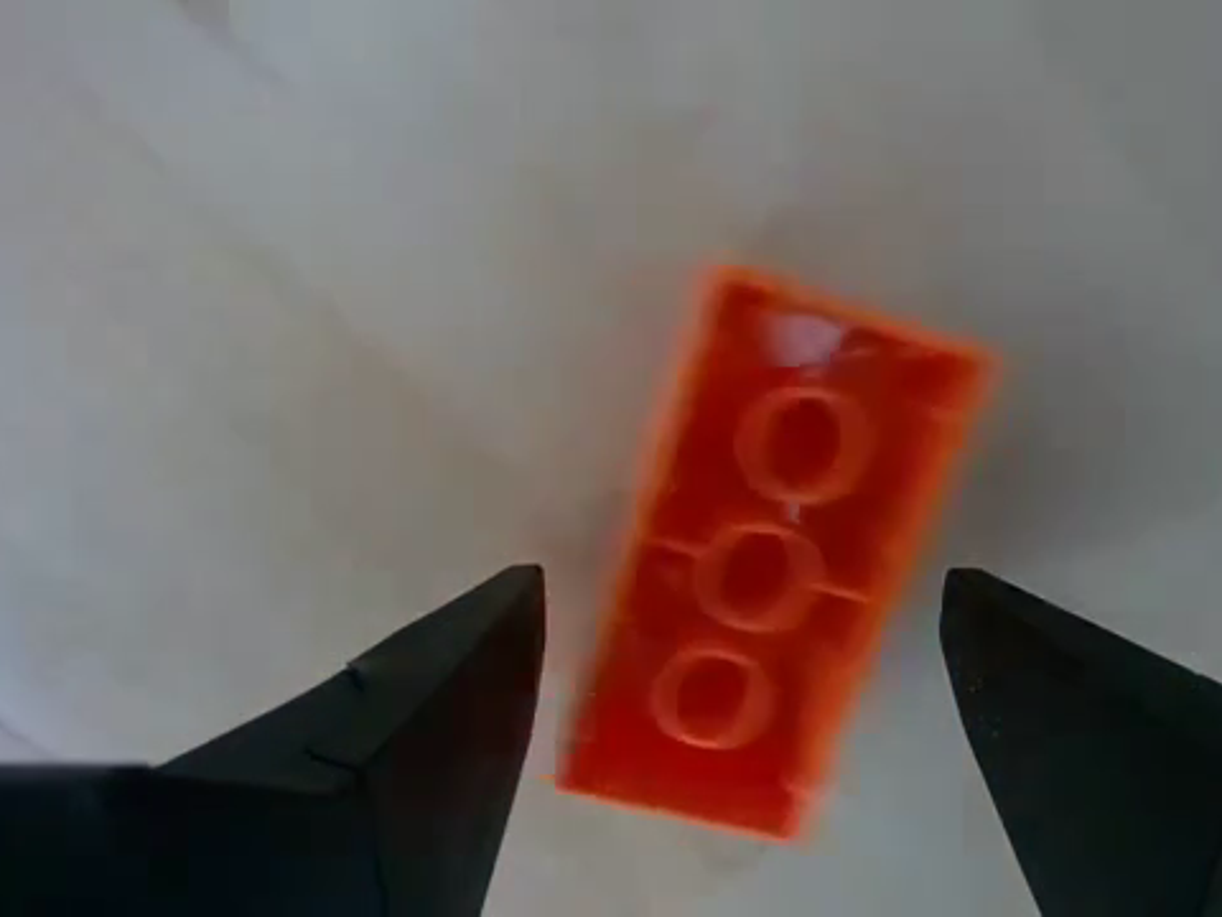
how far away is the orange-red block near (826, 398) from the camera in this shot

approximately 9.6 cm

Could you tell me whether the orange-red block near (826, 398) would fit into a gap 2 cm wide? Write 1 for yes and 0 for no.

0

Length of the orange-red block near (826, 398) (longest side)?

approximately 6.7 cm

